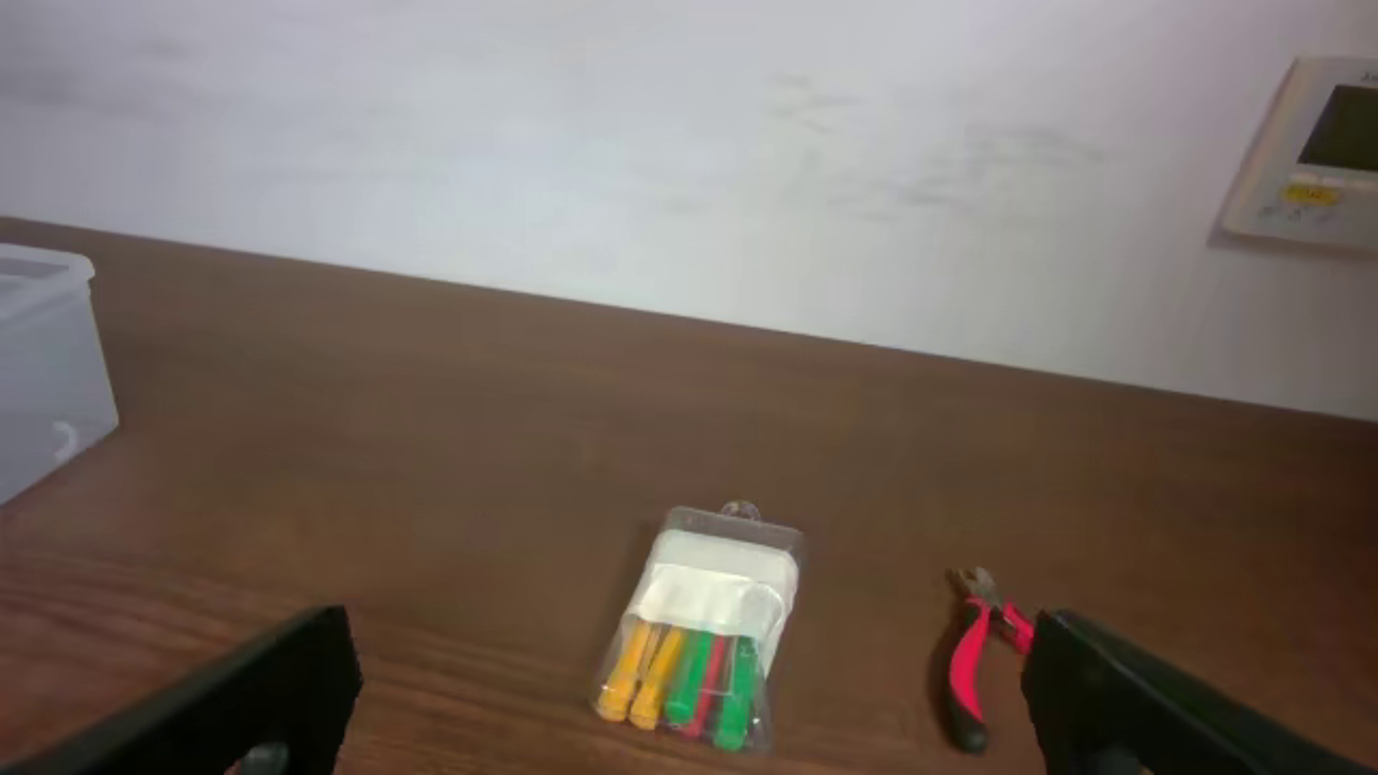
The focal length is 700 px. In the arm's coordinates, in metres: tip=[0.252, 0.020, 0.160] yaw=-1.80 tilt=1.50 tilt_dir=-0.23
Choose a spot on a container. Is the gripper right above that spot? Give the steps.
Container: pixel (59, 418)
Going straight down, the gripper lands: below the picture
Offset right in the picture ≈ -0.316 m
Offset up in the picture ≈ 0.240 m
Picture right, in the arm's axes = (cos(yaw), sin(yaw)) = (cos(-1.80), sin(-1.80)) = (-0.227, -0.974)
Picture up, in the arm's axes = (-sin(yaw), cos(yaw)) = (0.974, -0.227)
Move = offset right × picture right + offset up × picture up = -0.316 × (-0.227, -0.974) + 0.240 × (0.974, -0.227) = (0.305, 0.253) m
New position = tip + move = (0.252, 0.020) + (0.305, 0.253) = (0.557, 0.273) m
Distance to move = √(0.305² + 0.253²) = 0.396 m
Lined up (within 0.02 m)? 0.396 ≥ 0.02, so no
